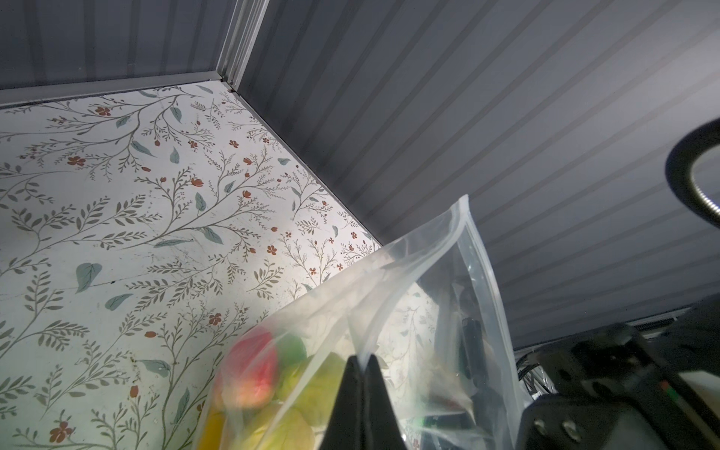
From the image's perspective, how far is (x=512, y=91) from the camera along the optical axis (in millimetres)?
427

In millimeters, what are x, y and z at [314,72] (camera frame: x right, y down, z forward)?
(-95, -300, 529)

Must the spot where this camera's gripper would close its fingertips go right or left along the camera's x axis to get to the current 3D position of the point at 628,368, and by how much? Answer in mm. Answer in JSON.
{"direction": "right", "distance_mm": 125}

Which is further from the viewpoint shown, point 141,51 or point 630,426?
point 141,51

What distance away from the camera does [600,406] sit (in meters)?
0.115

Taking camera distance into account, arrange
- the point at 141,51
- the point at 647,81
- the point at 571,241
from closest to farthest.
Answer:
the point at 647,81 → the point at 141,51 → the point at 571,241

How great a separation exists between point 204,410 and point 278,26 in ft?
2.004

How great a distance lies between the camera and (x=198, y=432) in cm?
25.8

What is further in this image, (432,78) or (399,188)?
(399,188)

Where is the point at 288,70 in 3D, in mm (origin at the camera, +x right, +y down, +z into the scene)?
(-155, -314, 548)

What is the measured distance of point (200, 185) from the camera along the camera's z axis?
1.298 ft

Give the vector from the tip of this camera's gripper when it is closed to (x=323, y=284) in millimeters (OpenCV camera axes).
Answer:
(-63, 45, 345)

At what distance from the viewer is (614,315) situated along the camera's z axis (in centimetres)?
55.4

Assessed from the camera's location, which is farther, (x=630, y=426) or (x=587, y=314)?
(x=587, y=314)

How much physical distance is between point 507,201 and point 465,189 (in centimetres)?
8.5

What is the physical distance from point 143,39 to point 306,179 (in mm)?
332

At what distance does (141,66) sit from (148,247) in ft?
1.078

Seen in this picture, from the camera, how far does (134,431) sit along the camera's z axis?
235 mm

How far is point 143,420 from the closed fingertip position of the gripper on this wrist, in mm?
285

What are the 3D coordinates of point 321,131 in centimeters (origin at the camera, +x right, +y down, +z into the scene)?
(-9.1, -20.4, 59.1)

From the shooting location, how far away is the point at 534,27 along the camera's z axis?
381 millimetres

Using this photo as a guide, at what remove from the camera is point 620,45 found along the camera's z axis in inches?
14.16

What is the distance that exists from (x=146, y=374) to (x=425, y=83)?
0.557 m

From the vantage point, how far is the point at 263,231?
0.427 m

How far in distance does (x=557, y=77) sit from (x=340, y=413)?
531 mm

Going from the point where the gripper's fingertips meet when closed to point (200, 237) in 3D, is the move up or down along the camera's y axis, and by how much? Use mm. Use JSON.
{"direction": "up", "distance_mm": 35}

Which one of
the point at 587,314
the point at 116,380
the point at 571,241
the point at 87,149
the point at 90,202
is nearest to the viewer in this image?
the point at 116,380
